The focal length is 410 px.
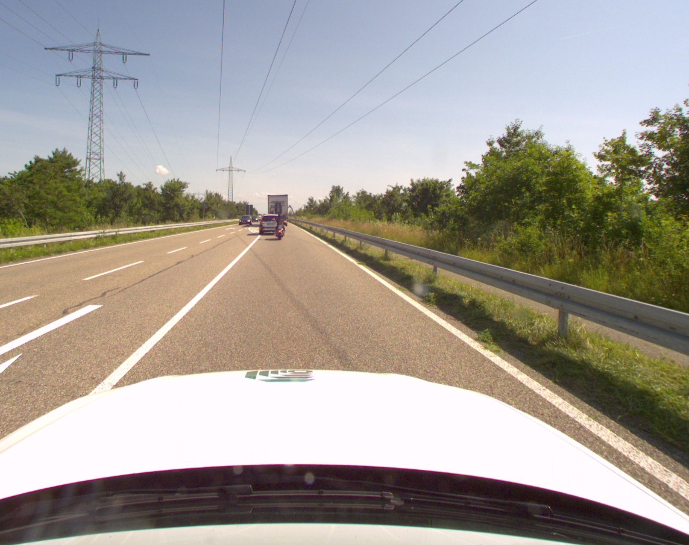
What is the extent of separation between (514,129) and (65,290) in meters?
27.2

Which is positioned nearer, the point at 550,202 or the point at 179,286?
the point at 179,286

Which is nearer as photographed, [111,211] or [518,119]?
[518,119]

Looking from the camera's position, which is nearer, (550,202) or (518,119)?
(550,202)

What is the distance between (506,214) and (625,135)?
431cm

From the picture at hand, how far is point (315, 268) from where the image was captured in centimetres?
1174

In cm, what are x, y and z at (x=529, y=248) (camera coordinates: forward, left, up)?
(1313, -519, 79)

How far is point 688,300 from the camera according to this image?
25.5ft

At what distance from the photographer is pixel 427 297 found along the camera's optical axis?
7575mm

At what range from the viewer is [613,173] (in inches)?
580

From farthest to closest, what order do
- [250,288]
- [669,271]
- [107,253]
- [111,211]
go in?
[111,211], [107,253], [669,271], [250,288]

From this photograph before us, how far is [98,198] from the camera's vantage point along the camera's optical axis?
36370 mm

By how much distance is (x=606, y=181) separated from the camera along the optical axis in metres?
17.9

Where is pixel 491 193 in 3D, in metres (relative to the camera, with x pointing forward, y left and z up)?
(17.93, -5.80, 3.24)

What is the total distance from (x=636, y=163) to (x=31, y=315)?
14.9 m

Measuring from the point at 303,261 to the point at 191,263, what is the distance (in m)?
3.58

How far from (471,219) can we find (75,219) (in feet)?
81.9

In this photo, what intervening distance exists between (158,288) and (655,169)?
43.5 ft

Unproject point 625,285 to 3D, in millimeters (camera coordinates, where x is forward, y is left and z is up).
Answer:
(8920, -5121, -151)

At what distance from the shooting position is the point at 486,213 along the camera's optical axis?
55.7 ft

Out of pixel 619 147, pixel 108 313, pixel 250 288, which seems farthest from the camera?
pixel 619 147

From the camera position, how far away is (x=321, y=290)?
846cm

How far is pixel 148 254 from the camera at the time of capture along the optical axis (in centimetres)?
1509
